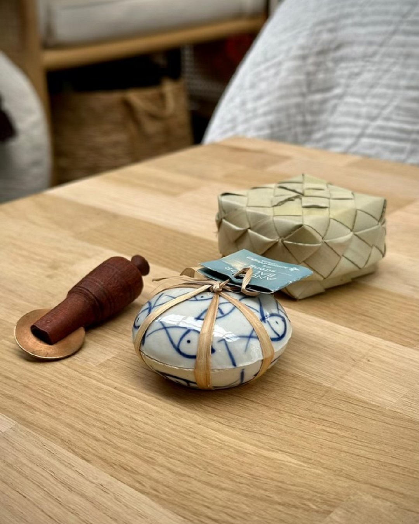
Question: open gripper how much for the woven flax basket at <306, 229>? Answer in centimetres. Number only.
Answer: 10

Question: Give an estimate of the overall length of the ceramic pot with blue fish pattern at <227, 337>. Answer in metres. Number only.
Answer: 0.08

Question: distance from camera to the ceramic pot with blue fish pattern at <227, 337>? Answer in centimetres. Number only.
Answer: 54

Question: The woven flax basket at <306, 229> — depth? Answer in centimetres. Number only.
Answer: 64

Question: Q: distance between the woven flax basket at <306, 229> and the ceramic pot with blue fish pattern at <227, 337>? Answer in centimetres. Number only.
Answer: 12

